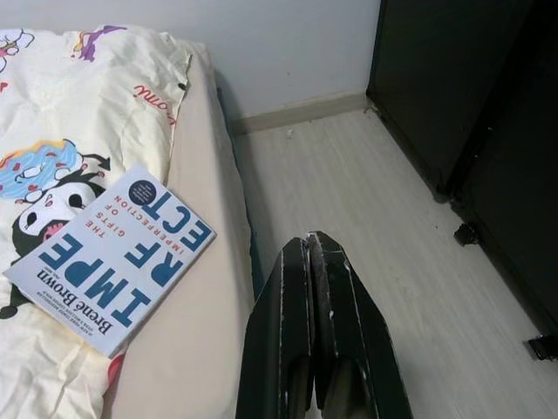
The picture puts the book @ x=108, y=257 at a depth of 45 centimetres.
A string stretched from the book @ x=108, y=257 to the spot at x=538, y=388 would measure 83 centimetres.
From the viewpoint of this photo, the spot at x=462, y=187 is 90 centimetres away.
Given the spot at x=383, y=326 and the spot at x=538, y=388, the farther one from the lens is the spot at x=538, y=388.
